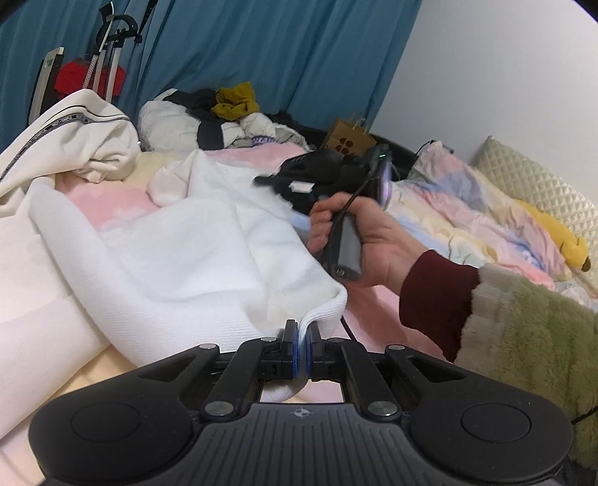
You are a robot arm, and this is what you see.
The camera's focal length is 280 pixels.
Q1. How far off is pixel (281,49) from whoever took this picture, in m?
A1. 1.4 m

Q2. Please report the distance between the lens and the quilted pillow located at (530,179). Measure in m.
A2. 1.1 m

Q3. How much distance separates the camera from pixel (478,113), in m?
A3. 1.3 m

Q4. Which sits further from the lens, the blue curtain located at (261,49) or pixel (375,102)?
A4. Pixel (375,102)

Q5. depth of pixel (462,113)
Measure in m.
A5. 1.4 m

